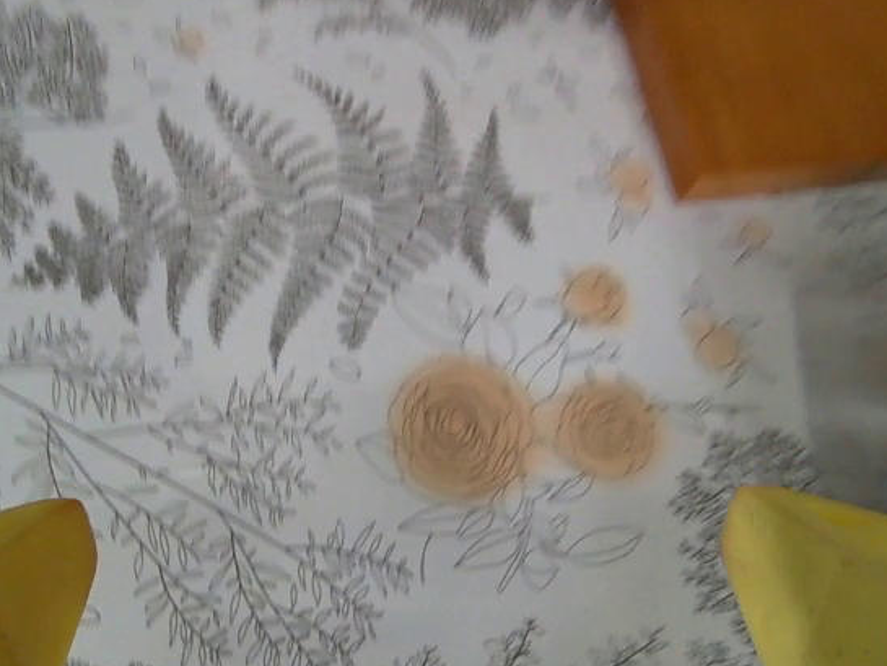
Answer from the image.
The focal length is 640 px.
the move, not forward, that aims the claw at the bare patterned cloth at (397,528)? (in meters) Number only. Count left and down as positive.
[+0.001, +0.057]
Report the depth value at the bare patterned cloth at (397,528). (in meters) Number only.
0.167
